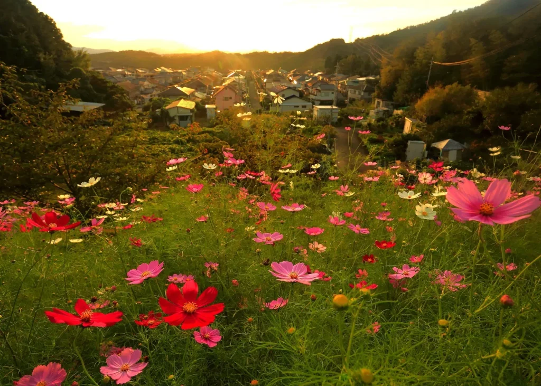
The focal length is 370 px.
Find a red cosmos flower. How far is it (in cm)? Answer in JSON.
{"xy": [84, 316], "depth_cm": 44.5}
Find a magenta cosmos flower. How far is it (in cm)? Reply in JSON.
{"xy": [292, 272], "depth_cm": 47.2}
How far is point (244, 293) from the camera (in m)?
0.525
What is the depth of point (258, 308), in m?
0.507
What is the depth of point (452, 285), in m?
0.492
